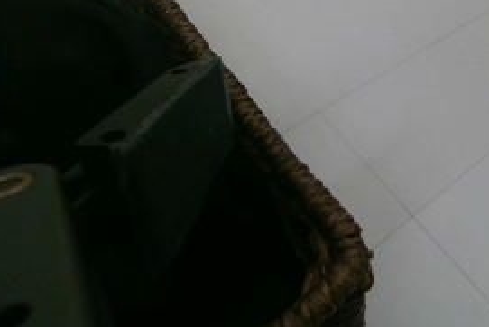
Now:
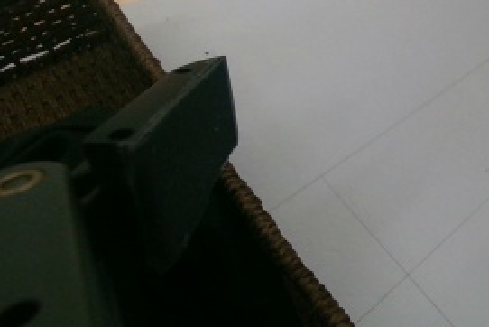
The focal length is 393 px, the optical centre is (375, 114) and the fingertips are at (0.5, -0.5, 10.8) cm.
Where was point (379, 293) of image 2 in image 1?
[382, 233]
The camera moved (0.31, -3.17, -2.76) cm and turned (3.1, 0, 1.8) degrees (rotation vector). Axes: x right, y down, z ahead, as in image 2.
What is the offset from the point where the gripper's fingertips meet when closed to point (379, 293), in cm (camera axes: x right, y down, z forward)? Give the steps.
Match in image 1: (382, 233)
Lens distortion: small
Corrected for the turn = (382, 233) rotated by (-3.1, 0, -1.8) degrees = (386, 256)
Shift in y = 256 - 293 = -37 px
Pixels from centre = 256 - 114 = 142 px
Depth = (focal length × move down - pixels from centre × move ahead) / shift = (393 × (-3.17) - 142 × (-2.76)) / (-37) = (-1245.81 - (-391.92)) / (-37) = -853.89 / (-37) = 23.1 cm
Right of the camera = (x - centre x) × depth / focal length = (379 - 375) × 23.1 / 393 = 0.2 cm
Down from the camera = (y - centre y) × depth / focal length = (293 - 114) × 23.1 / 393 = 10.5 cm
From the fingertips = (right, down, depth) - fingertips = (0.2, 10.5, 23.1) - (0.5, -0.5, 10.8) = (-0.3, 11.0, 12.3) cm
Between the fingers? no
